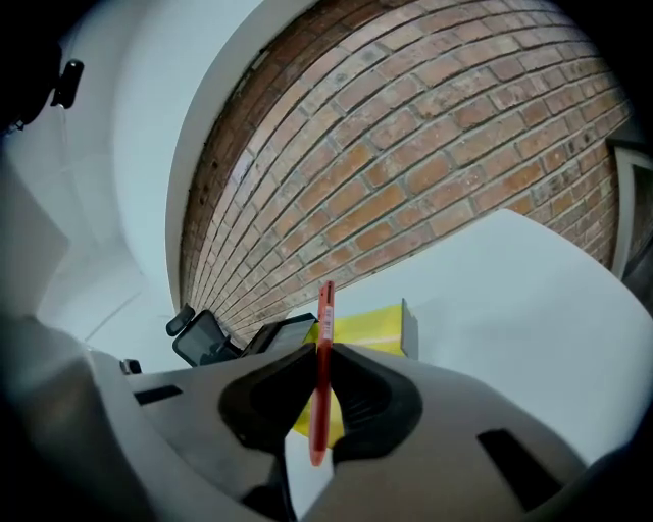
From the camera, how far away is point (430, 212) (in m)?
0.31

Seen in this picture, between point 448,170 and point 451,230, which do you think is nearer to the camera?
point 448,170

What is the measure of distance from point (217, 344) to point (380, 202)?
150.9 cm

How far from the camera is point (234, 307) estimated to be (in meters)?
0.91

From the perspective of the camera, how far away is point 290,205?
418 millimetres

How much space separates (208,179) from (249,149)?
0.25 meters

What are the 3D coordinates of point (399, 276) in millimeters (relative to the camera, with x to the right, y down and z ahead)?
(172, 24, 346)

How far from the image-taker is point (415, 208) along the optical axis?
0.32m

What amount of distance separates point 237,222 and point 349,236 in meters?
0.42

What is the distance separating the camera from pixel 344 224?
39.6 cm

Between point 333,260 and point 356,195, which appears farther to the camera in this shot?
point 333,260

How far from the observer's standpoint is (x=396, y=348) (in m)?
0.20

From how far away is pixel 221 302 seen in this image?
94.5 cm

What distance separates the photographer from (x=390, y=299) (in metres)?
0.31

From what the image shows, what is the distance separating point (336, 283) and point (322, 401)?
421 millimetres

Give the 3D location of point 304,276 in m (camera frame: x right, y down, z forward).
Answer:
(-0.079, 0.036, 0.540)

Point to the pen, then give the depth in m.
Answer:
(323, 336), 0.115 m

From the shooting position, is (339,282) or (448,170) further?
(339,282)
